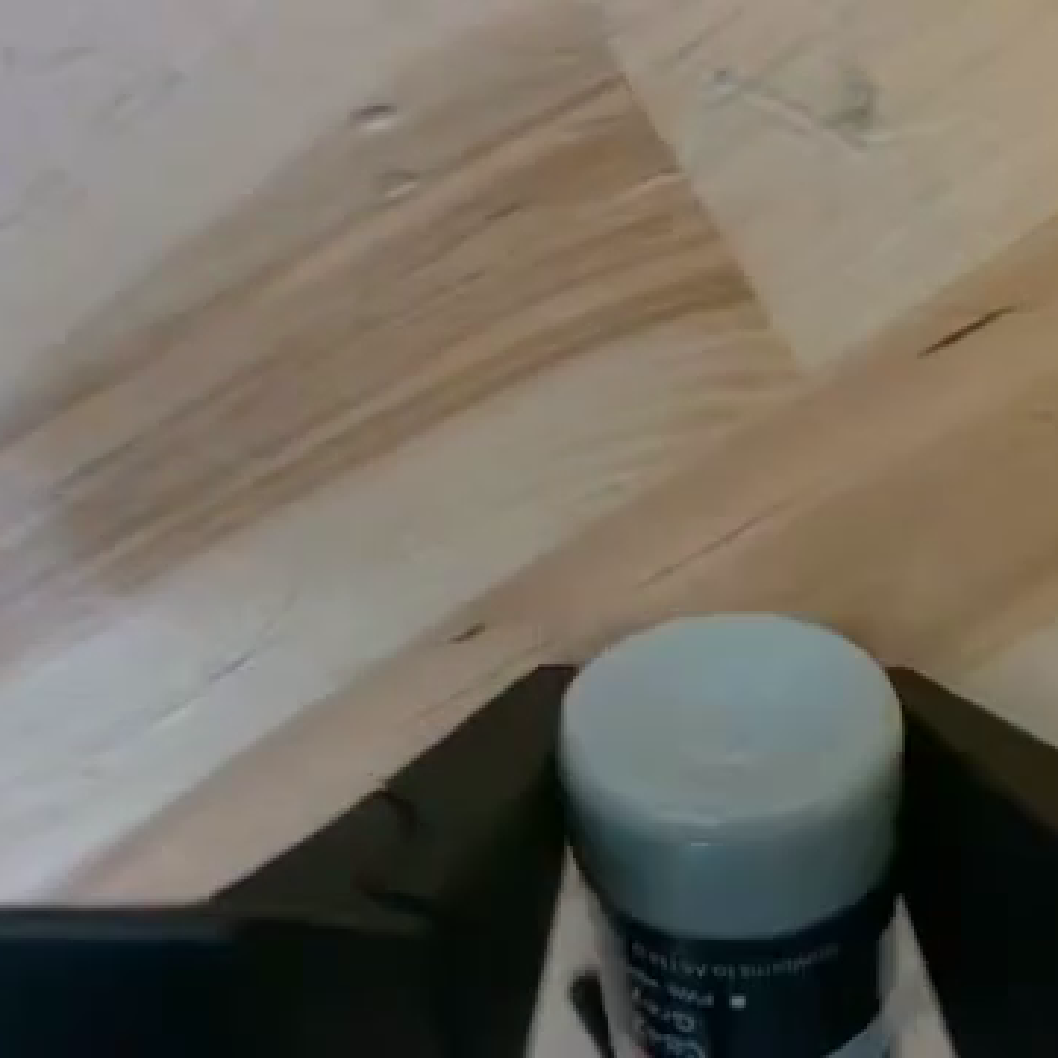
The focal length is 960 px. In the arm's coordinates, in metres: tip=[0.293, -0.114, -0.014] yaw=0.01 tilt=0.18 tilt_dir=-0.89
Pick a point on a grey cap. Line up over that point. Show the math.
Grey cap: pixel (727, 771)
Spot straight below the gripper: (728, 704)
Error right in the picture ≈ -0.005 m
Error up in the picture ≈ 0.013 m (measured parallel to the ground, though from here the point appears below the landing spot)
Picture right, in the arm's axes = (cos(yaw), sin(yaw)) = (cos(0.01), sin(0.01)) = (1.000, 0.010)
Picture up, in the arm's axes = (-sin(yaw), cos(yaw)) = (-0.010, 1.000)
Move = error right × picture right + error up × picture up = -0.005 × (1.000, 0.010) + 0.013 × (-0.010, 1.000) = (-0.005, 0.013) m
Goal = tip + move = (0.293, -0.114) + (-0.005, 0.013) = (0.288, -0.101) m
Distance to move = √((-0.005)² + 0.013²) = 0.014 m
Lined up to begin with (within 0.02 m)? 0.014 < 0.02, so yes
